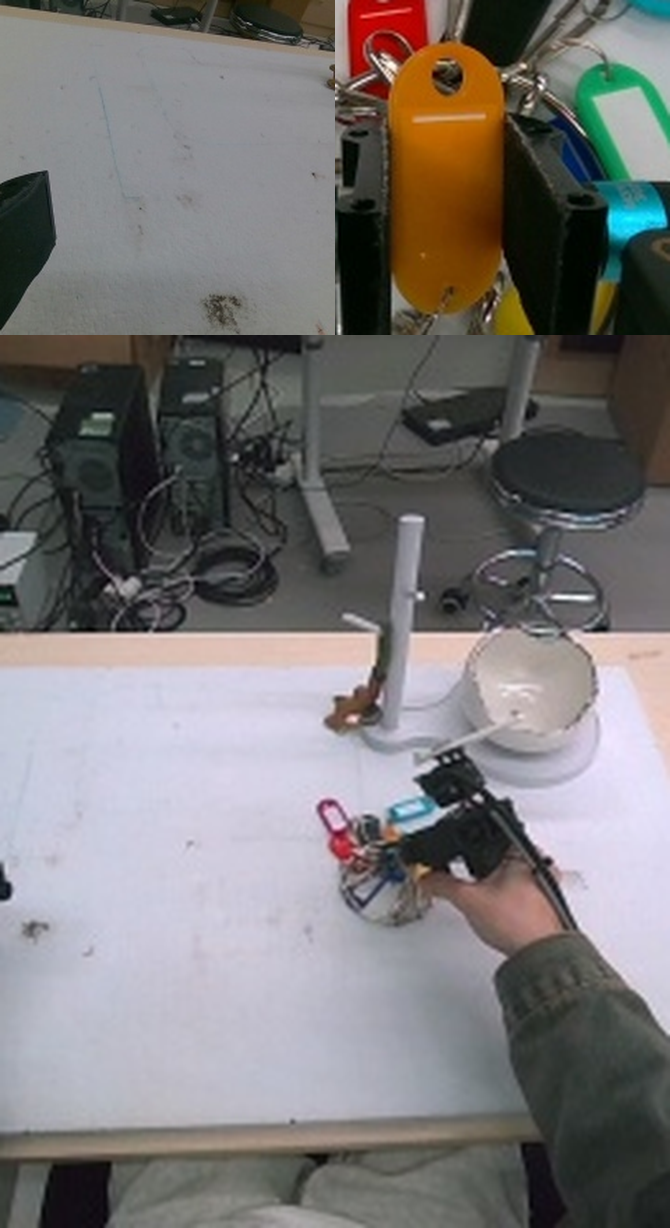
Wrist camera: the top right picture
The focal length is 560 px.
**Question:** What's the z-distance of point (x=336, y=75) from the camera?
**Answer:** 0.147 meters

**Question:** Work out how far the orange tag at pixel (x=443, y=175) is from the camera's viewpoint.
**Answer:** 0.093 meters

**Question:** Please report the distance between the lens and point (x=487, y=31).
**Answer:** 0.141 meters

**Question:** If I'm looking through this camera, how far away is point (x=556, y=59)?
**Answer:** 0.144 meters

